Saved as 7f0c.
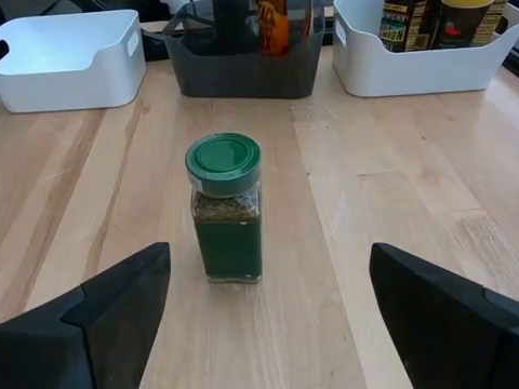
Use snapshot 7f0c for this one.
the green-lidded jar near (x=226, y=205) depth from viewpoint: 206 mm
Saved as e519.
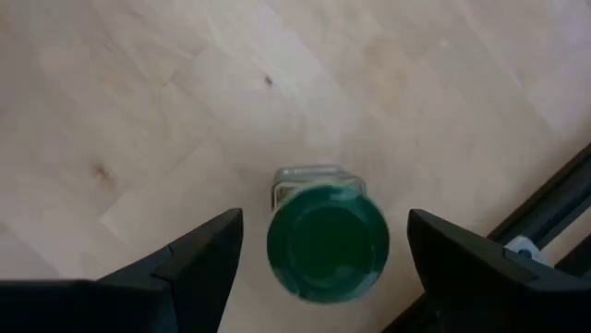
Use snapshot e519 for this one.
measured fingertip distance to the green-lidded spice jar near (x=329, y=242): 11 mm
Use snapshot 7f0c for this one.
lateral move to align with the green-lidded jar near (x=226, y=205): Left 17 mm
